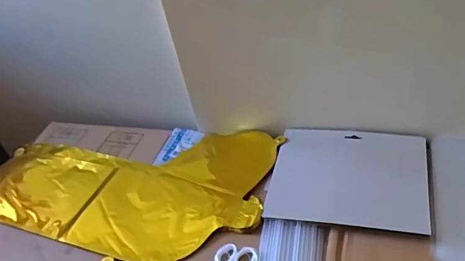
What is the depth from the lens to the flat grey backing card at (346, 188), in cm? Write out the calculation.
Opposite edges: (269, 177), (430, 196)
True size parallel to the image plane ≈ 20.7 cm
Size in the image = √((430 - 269)² + (196 - 177)²) = 162 px
Focal length ≈ 440 px
Depth = focal length × true size / size in the image = 440 × 20.7 / 162 = 56.2 cm
